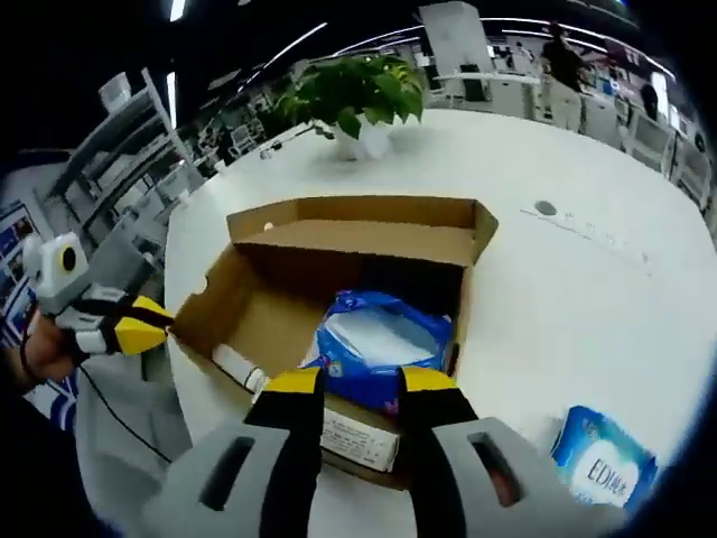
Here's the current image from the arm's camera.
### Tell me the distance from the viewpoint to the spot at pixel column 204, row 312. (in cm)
Roughly 25.0 cm.

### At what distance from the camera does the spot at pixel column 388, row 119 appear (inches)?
Roughly 18.4 in.

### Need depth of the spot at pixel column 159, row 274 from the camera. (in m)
Roughly 1.373 m.

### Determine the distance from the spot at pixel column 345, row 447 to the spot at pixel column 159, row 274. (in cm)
Roughly 201.7 cm.

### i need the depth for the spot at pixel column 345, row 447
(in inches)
Roughly 4.6 in.

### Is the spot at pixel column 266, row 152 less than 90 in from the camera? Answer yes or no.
Yes.

